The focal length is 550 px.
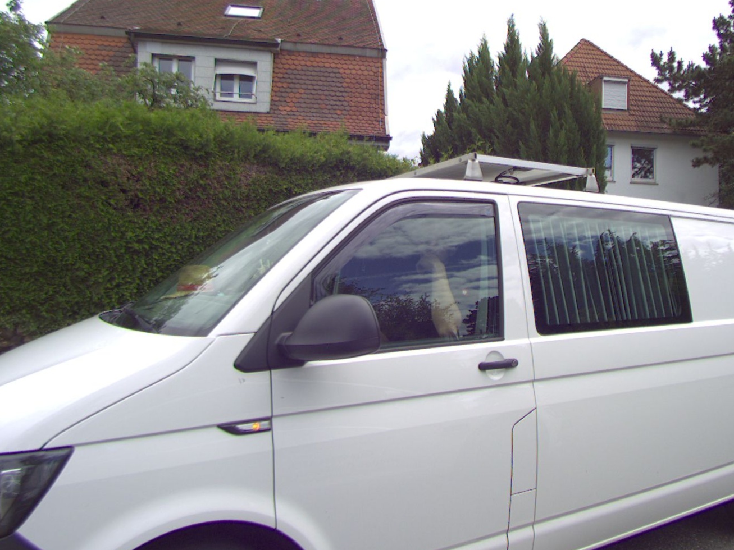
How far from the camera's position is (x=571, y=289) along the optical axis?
255 centimetres

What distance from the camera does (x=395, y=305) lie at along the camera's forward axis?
2613mm

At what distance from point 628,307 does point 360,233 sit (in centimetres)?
155

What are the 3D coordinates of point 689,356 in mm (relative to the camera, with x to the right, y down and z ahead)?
(1693, 409, 2845)

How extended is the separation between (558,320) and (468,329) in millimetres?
494

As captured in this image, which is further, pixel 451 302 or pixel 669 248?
pixel 669 248

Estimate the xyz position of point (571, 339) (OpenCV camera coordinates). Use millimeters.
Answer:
(905, 275, 2416)

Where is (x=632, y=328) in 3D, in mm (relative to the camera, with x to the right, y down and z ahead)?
(1296, 249, 2649)

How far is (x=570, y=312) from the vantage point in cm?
255

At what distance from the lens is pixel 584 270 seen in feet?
8.65

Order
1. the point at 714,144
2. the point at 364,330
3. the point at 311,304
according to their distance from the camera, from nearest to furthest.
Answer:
1. the point at 311,304
2. the point at 364,330
3. the point at 714,144

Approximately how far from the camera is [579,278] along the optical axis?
265cm

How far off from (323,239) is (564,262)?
128 centimetres

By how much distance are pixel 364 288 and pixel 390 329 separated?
2.48 feet

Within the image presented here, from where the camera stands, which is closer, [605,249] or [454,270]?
[454,270]

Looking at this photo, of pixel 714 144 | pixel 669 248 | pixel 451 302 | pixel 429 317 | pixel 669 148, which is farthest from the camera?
pixel 669 148

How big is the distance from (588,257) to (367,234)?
4.22 ft

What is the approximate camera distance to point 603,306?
2681 mm

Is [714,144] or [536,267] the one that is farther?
[714,144]

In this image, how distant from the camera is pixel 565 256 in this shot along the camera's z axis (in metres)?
2.59

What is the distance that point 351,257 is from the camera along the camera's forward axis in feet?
6.64

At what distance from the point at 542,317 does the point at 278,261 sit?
1208 mm

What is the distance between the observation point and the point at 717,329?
2983 millimetres
